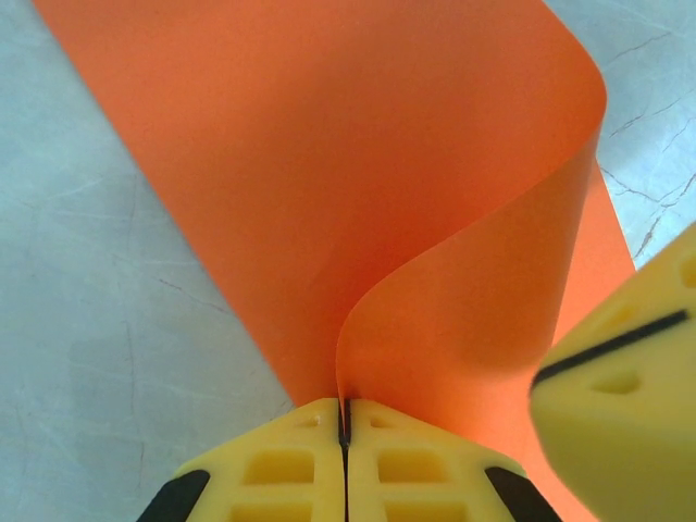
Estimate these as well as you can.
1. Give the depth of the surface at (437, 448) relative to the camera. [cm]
Around 6.9 centimetres.
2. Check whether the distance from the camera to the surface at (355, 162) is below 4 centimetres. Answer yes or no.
no
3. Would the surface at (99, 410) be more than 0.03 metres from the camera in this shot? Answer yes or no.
yes
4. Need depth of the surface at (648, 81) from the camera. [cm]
Maybe 11.1 centimetres.
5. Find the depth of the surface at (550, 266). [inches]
The surface at (550, 266) sits about 4.2 inches away.
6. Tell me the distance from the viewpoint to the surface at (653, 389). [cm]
The surface at (653, 389) sits about 4.3 centimetres away.
